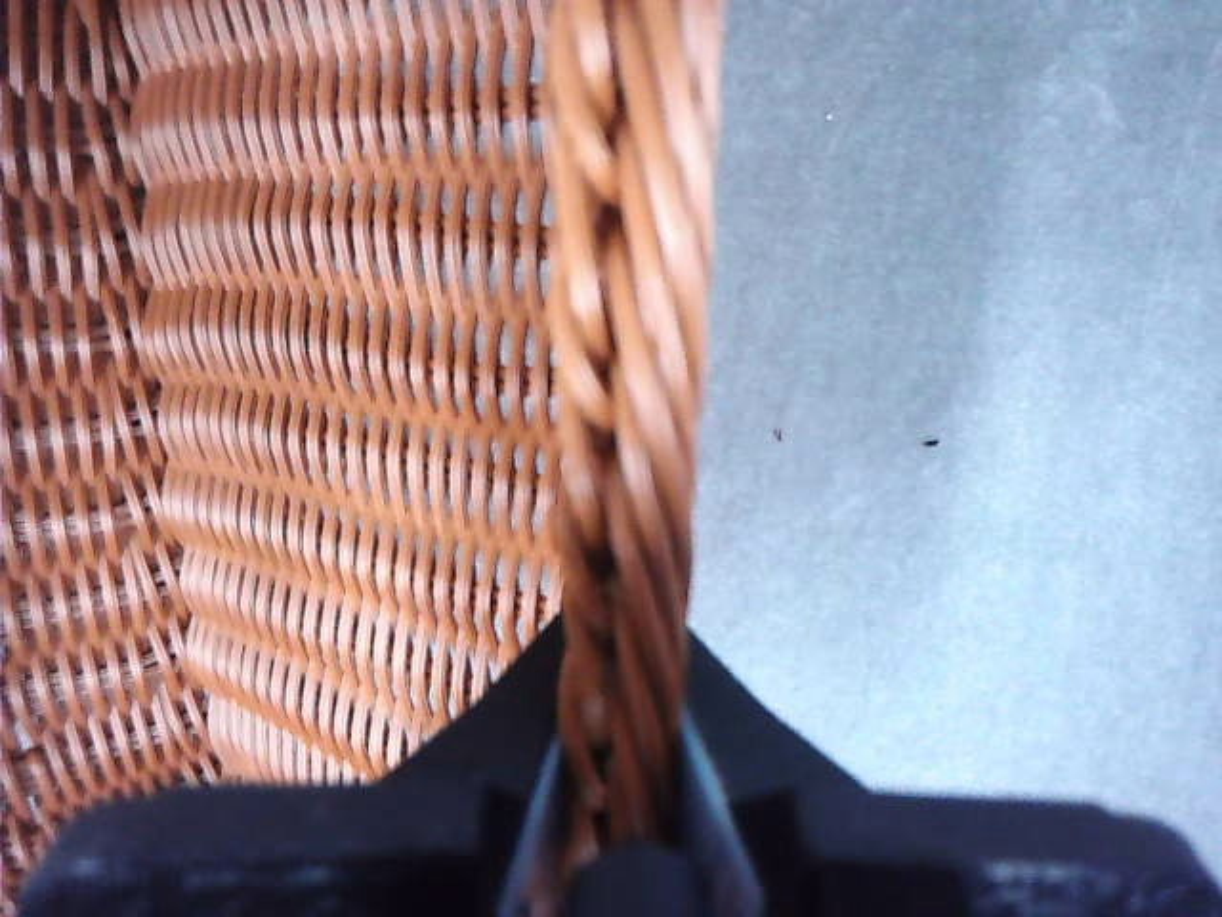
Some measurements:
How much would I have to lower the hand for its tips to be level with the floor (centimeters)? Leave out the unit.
18.8
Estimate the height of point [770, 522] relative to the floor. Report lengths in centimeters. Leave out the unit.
0.0
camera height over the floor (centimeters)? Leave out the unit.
31.9
